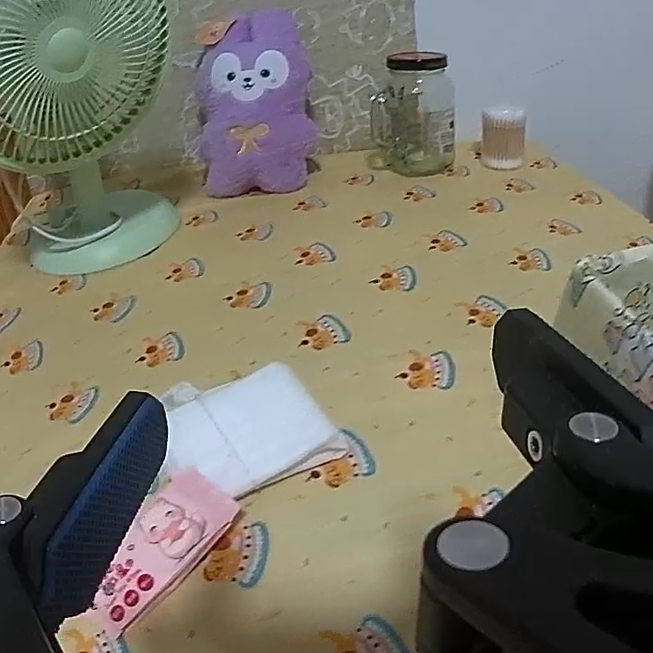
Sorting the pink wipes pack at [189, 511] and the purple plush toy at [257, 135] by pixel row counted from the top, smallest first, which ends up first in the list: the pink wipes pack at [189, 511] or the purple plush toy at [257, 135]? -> the purple plush toy
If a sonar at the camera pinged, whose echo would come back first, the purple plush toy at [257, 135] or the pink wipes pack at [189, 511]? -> the pink wipes pack
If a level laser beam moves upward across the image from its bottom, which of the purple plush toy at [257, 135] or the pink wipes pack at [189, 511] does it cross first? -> the pink wipes pack
